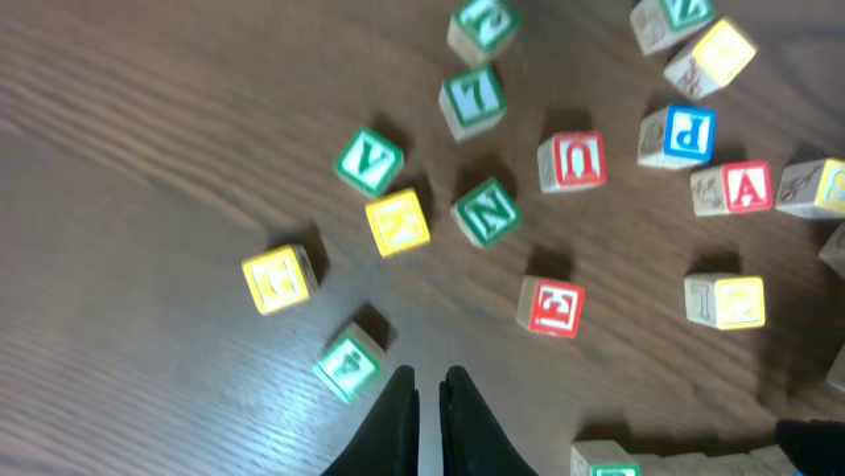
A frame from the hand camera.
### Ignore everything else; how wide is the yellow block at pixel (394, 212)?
approx. 0.030 m

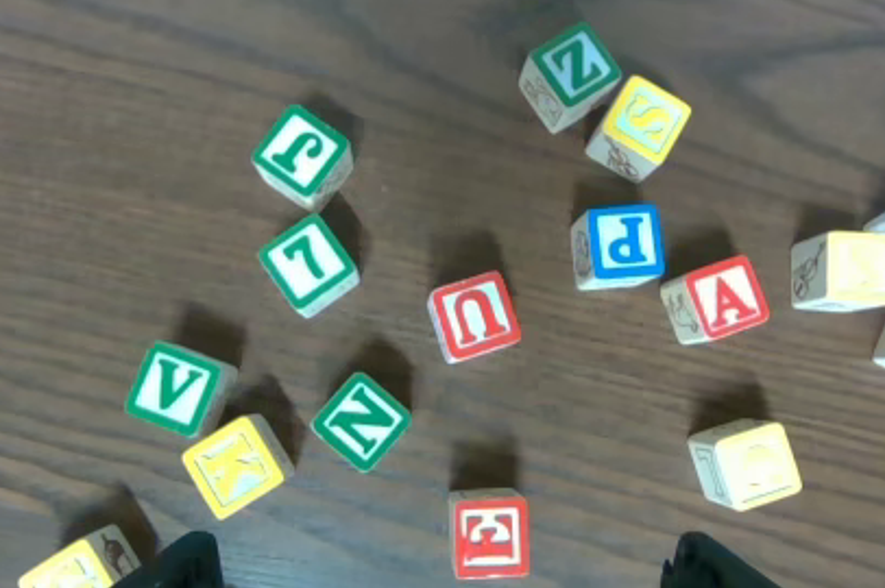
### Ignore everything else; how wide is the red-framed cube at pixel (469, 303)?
approx. 0.032 m

